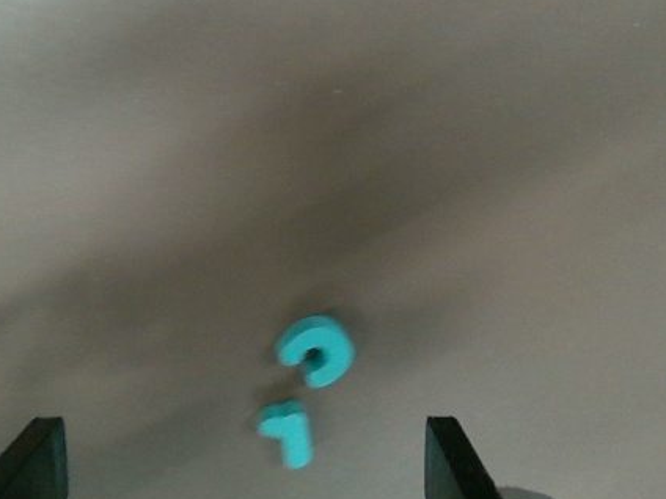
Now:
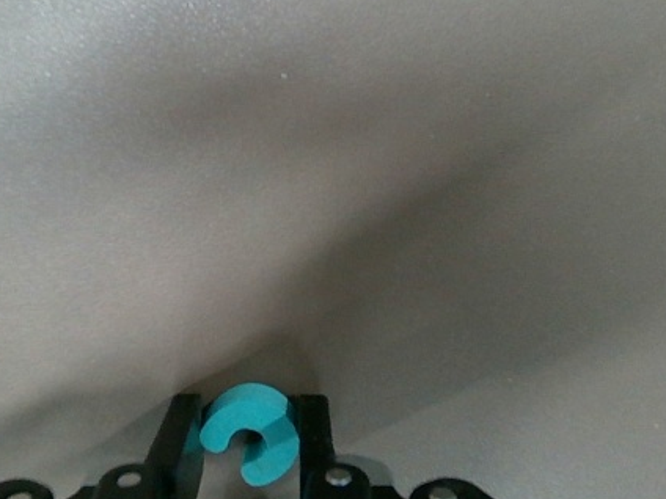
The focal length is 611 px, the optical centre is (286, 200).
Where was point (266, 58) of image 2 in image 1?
[325, 79]
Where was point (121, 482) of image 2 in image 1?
on the gripper
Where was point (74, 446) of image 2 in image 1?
[161, 357]
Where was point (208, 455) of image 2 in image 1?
[259, 364]
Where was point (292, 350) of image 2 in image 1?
[326, 288]
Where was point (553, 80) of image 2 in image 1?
[522, 102]
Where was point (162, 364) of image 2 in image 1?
[231, 298]
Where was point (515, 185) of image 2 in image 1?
[490, 174]
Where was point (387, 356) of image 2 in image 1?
[392, 293]
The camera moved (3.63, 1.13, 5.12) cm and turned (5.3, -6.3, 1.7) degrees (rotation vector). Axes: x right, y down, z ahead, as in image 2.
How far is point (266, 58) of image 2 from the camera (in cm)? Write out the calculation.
In image 1: (325, 79)
Lens distortion: small
Without the rotation = (325, 79) rotated by (-5.3, 6.3, -1.7) degrees = (389, 134)
Disparity in x = 389 - 266 = 123 px
Pixels from centre = 389 - 286 = 103 px
Depth = (focal length × move right - pixels from centre × move ahead) / disparity = (611 × 3.63 - 103 × 5.12) / 123 = (2217.93 - 527.36) / 123 = 1690.57 / 123 = 13.7 cm
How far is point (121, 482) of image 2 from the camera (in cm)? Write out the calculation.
In image 1: it moves with the camera, so can't triangulate
Estimated depth ≈ 11.6 cm
